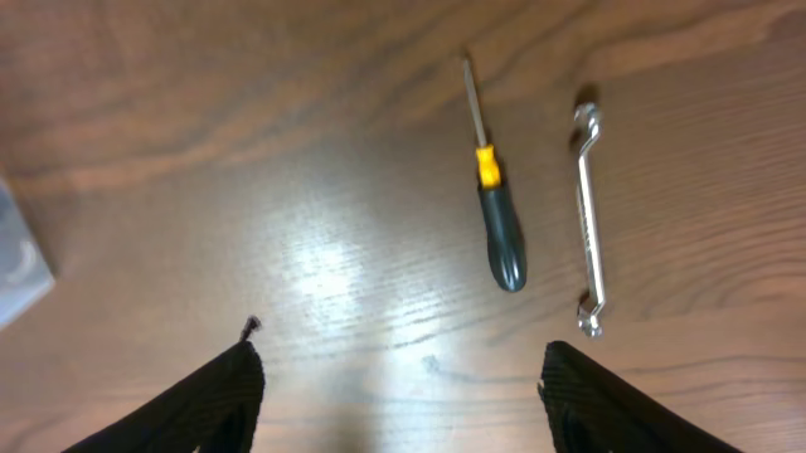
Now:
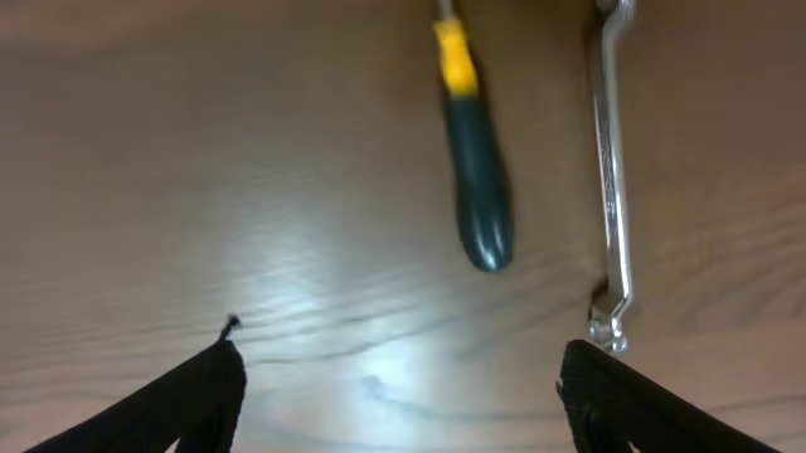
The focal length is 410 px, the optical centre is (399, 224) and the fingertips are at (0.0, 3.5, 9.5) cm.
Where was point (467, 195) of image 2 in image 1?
[496, 248]
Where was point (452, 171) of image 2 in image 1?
[485, 228]
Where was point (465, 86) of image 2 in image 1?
[493, 181]
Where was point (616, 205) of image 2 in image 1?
[592, 248]
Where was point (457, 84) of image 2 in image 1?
[488, 181]
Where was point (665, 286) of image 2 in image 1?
[628, 292]
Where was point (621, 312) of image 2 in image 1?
[597, 312]
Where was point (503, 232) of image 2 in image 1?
[519, 268]
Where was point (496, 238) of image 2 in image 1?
[515, 271]
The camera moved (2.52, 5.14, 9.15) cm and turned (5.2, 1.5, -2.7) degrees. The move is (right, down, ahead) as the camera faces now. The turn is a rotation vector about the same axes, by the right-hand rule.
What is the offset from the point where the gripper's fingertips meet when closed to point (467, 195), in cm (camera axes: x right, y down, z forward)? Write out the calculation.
In image 1: (496, 248)
Lens distortion: small
Corrected for the turn = (496, 248) rotated by (-5.2, -1.5, 2.7) degrees = (484, 290)
Parallax in y = 290 − 195 = 95 px
Pixels from centre = 290 − 224 = 66 px
Depth = (focal length × move down − pixels from centre × move ahead) ÷ parallax = (410 × 5.14 − 66 × 9.15) ÷ 95 = (2107.4 − 603.9) ÷ 95 = 1503.5 ÷ 95 = 15.8 cm
Right of the camera = (x − centre x) × depth ÷ focal length = (467 − 399) × 15.8 ÷ 410 = 2.6 cm
Down from the camera = (y − centre y) × depth ÷ focal length = (195 − 224) × 15.8 ÷ 410 = -1.1 cm
From the fingertips = (right, down, depth) − fingertips = (2.6, -1.1, 15.8) − (0.0, 3.5, 9.5) = (2.6, -4.6, 6.3) cm
Would the fingertips close on that exact spot? no
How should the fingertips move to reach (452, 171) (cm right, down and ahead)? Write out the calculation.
In image 1: (485, 228)
Lens distortion: small
Corrected for the turn = (485, 228) rotated by (-5.2, -1.5, 2.7) degrees = (473, 269)
Parallax in y = 269 − 171 = 98 px
Pixels from centre = 269 − 224 = 45 px
Depth = (focal length × move down − pixels from centre × move ahead) ÷ parallax = (410 × 5.14 − 45 × 9.15) ÷ 98 = (2107.4 − 411.75) ÷ 98 = 1695.65 ÷ 98 = 17.3 cm
Right of the camera = (x − centre x) × depth ÷ focal length = (452 − 399) × 17.3 ÷ 410 = 2.2 cm
Down from the camera = (y − centre y) × depth ÷ focal length = (171 − 224) × 17.3 ÷ 410 = -2.2 cm
From the fingertips = (right, down, depth) − fingertips = (2.2, -2.2, 17.3) − (0.0, 3.5, 9.5) = (2.2, -5.7, 7.8) cm
Would the fingertips close on that exact spot? no
